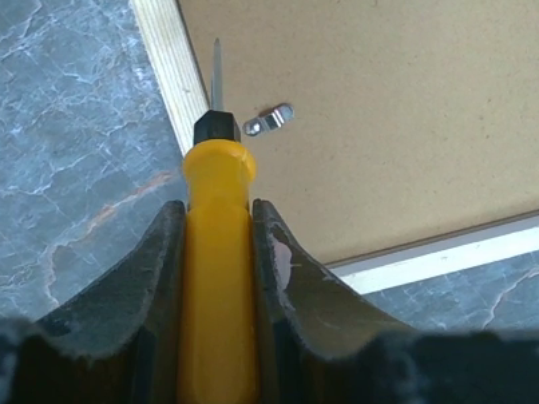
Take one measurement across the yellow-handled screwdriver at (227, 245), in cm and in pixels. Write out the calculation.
Physical span ~ 1.3 cm
Edge pixels: (186, 245), (252, 245)
Apparent span = 252 - 186 = 66 px
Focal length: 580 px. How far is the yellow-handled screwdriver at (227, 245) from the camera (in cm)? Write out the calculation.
Distance from the camera = focal length * physical span / apparent span = 580 * 1.3 / 66 = 11.4 cm
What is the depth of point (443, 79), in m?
0.244
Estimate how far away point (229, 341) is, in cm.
9.7
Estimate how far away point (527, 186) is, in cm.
27.3
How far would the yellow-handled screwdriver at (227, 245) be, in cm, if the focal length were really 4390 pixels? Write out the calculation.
Distance from the camera = focal length * physical span / apparent span = 4390 * 1.3 / 66 = 86.5 cm
